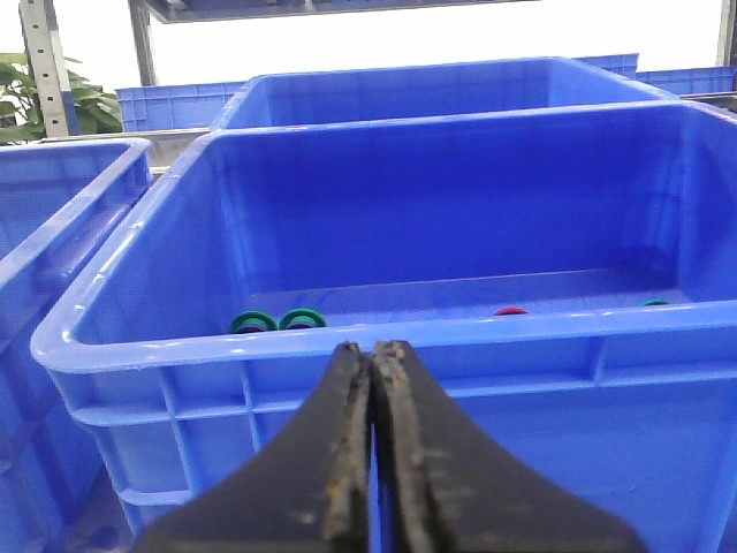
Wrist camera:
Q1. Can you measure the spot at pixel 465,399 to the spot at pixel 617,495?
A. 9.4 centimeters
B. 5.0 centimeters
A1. A.

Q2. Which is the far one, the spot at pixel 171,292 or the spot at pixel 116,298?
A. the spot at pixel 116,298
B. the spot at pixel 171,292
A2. B.

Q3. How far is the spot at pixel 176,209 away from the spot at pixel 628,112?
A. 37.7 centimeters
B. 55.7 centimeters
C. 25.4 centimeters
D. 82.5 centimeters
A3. A.

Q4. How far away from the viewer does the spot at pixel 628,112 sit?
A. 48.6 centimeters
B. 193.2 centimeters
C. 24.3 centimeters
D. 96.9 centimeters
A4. A.

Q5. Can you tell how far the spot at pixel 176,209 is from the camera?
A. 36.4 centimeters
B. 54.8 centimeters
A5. A.

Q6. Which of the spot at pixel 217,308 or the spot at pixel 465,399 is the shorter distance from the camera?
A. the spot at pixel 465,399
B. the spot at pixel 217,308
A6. A.

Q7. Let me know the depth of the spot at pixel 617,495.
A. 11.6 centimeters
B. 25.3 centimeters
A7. B.

